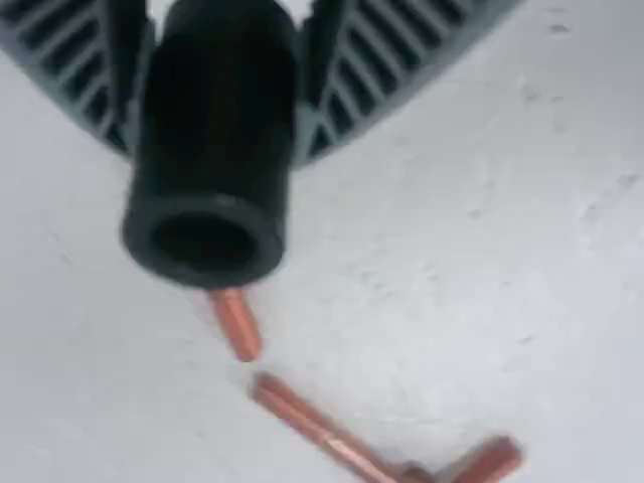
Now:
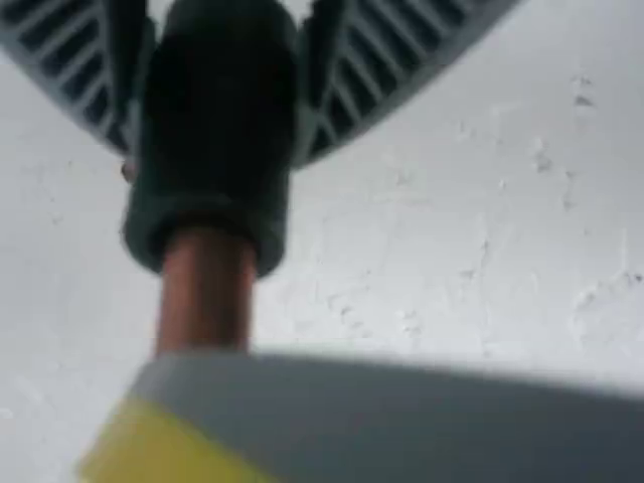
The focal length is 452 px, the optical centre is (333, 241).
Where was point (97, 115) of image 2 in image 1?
on the gripper
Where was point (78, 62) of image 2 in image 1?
on the gripper
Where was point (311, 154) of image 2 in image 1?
on the gripper
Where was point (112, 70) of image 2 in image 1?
on the gripper
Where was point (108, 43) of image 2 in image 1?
on the gripper
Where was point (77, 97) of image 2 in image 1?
on the gripper
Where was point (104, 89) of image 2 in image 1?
on the gripper
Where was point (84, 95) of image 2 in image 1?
on the gripper
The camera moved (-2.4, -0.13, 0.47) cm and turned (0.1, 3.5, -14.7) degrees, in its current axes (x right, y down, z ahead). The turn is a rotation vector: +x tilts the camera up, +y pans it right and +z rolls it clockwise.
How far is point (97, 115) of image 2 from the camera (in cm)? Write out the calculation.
In image 1: it moves with the camera, so can't triangulate
Depth ≈ 6.8 cm
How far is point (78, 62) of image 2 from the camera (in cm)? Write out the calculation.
In image 1: it moves with the camera, so can't triangulate
Depth ≈ 5.9 cm
